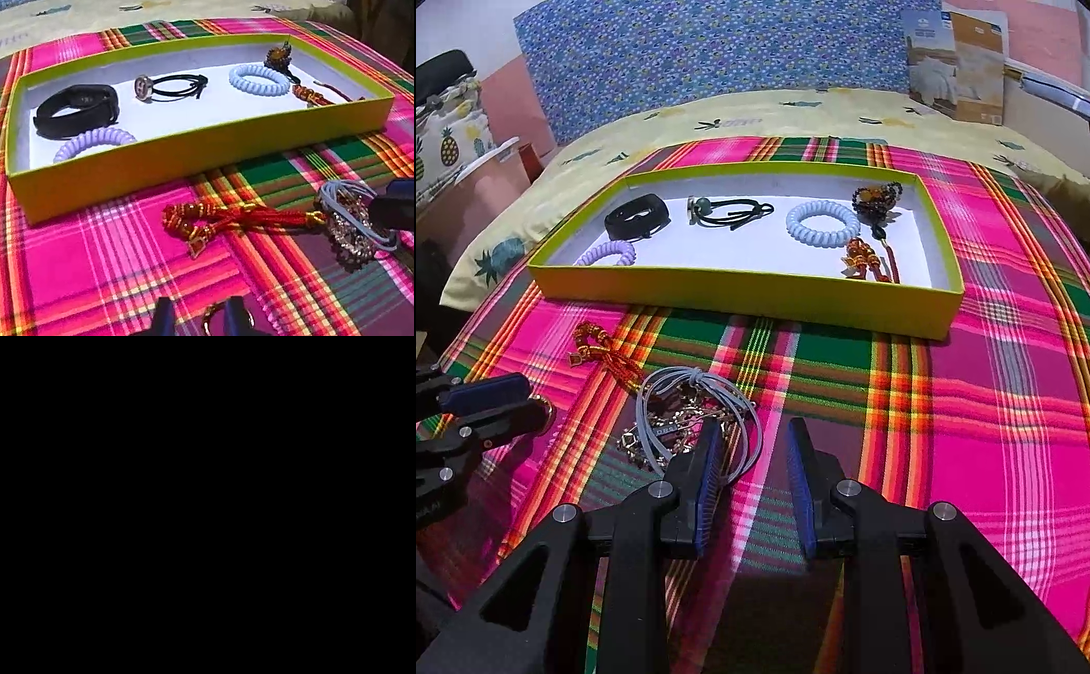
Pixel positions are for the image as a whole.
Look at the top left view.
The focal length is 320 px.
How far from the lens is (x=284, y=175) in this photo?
191 millimetres

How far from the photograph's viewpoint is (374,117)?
0.752ft

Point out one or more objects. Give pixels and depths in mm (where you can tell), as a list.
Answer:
- bright plaid cloth (77,271): 131 mm
- shallow yellow-green tray (202,159): 177 mm
- small gold ring (213,324)
- red beaded tassel (196,221): 158 mm

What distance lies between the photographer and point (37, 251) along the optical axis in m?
0.138

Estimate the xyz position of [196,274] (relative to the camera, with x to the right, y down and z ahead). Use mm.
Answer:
(-4, 47, 135)

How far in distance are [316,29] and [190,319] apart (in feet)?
1.696

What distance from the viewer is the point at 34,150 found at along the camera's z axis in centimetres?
20.0

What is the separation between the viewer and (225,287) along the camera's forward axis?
130mm

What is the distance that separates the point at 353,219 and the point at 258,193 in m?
0.055

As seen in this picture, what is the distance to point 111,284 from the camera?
0.128m

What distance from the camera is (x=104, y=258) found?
0.455 feet

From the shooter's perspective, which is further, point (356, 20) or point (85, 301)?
point (356, 20)

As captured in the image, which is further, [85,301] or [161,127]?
[161,127]

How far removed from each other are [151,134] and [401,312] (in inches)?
7.25

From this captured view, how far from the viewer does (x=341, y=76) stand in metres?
0.280

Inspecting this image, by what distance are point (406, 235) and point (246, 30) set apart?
376 mm

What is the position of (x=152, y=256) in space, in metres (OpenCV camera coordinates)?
(-0.025, 0.041, 0.141)

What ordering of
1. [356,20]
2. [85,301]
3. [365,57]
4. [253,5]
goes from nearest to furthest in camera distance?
[85,301]
[365,57]
[253,5]
[356,20]
